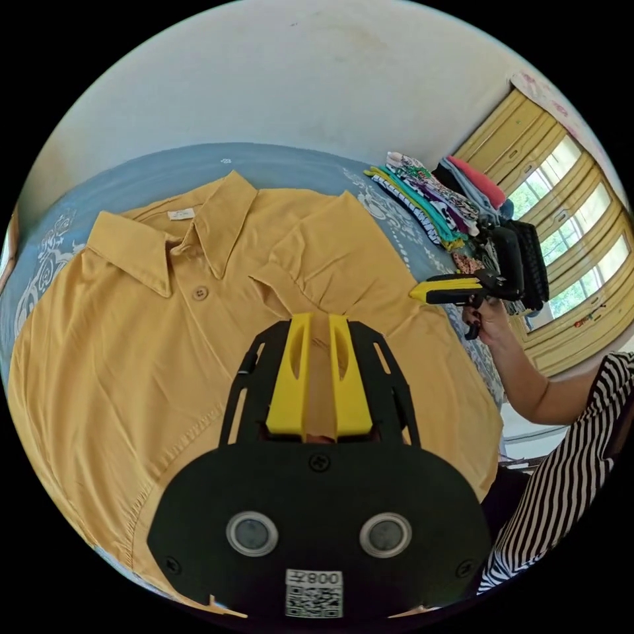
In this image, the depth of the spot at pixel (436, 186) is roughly 40.9cm.
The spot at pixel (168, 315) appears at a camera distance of 14.4cm.
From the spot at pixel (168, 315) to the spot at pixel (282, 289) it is 12.3cm.
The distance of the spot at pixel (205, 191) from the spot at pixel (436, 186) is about 61.5cm.
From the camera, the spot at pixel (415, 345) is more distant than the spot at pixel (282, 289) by 5.3cm.
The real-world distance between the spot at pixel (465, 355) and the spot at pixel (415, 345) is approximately 15.3cm.
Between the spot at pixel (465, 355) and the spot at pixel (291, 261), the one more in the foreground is the spot at pixel (291, 261).
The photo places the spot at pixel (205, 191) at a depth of 21.7cm.
